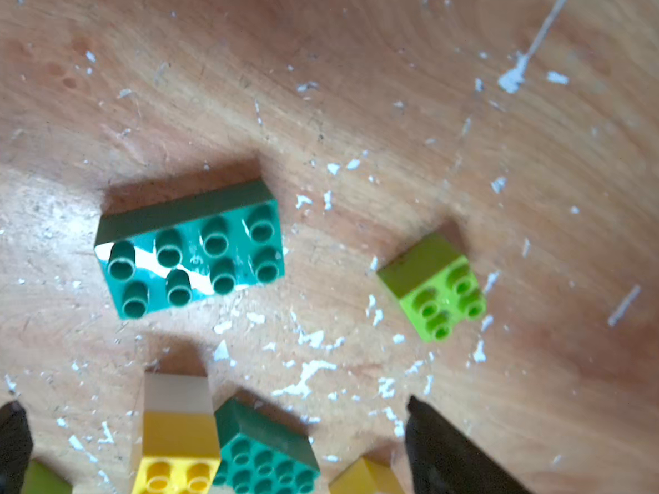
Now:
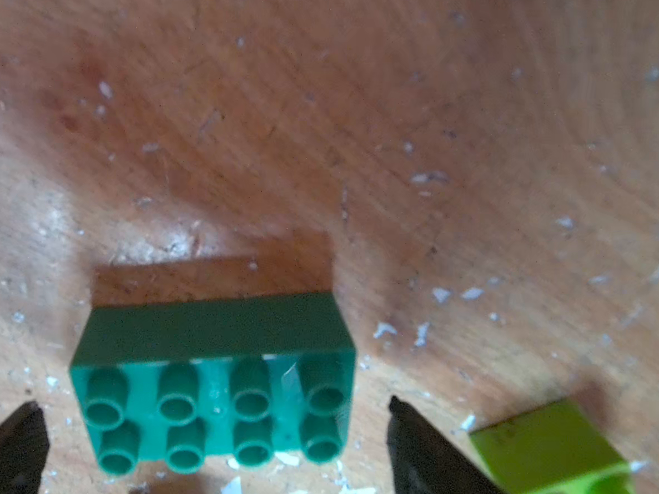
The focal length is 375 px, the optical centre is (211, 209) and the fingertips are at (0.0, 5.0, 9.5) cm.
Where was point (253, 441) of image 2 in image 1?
[223, 274]
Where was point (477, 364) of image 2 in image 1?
[369, 217]
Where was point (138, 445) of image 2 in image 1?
[147, 295]
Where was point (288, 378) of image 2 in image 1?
[238, 228]
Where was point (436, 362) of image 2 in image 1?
[341, 220]
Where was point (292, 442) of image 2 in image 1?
[249, 277]
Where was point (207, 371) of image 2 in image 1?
[185, 233]
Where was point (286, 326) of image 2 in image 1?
[232, 196]
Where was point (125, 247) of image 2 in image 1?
[117, 168]
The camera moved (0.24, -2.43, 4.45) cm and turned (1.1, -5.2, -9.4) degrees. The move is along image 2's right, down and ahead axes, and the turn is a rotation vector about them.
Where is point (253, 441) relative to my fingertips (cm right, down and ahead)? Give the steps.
In image 1: (223, 274)
Lens distortion: small
Without the rotation = (223, 274) rotated by (-1.1, 5.2, 9.4) degrees = (246, 286)
Parallax in y = 286 - 441 = -155 px
Pixels from centre = 286 - 209 = 77 px
Depth = (focal length · move down - pixels from centre · move ahead) / parallax = (375 · (-2.43) - 77 · 4.45) / (-155) = (-911.25 - 342.65) / (-155) = -1253.9 / (-155) = 8.1 cm
Right of the camera ≈ 0.9 cm
Down from the camera ≈ 4.7 cm
Offset = (right, down, depth) - fingertips = (0.9, 4.7, 8.1) - (0.0, 5.0, 9.5) = (0.9, -0.3, -1.4) cm
Between the fingers? yes
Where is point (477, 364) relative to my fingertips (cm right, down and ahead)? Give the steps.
In image 1: (369, 217)
Lens distortion: small, but non-square pixels can throw off triangulation
Depth by eye ≈ 11.0 cm
Right of the camera ≈ 7.8 cm
Down from the camera ≈ 4.3 cm
Offset = (right, down, depth) - fingertips = (7.8, 4.3, 11.0) - (0.0, 5.0, 9.5) = (7.8, -0.7, 1.5) cm
Between the fingers? no
